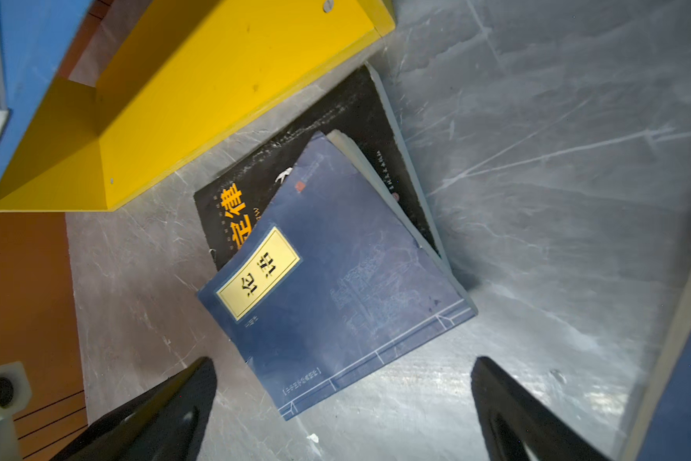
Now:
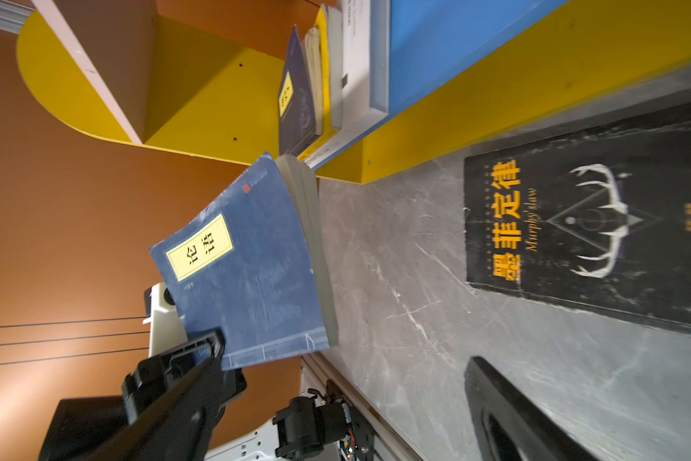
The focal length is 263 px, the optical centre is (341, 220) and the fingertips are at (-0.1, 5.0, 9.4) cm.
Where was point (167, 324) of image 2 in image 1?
out of view
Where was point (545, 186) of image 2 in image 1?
[263, 201]
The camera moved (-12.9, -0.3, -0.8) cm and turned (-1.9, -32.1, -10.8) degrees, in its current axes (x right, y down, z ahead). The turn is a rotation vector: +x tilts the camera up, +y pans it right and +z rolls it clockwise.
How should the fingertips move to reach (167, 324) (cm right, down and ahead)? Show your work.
In image 1: out of view, so can't triangulate
Depth by eye ≈ 27.9 cm
Right of the camera ≈ -18.5 cm
Down from the camera ≈ 10.3 cm
Offset = (right, down, depth) - fingertips = (-18.5, 10.3, 27.9) - (-0.1, 5.0, 9.4) = (-18.4, 5.3, 18.5) cm
Between the fingers? no
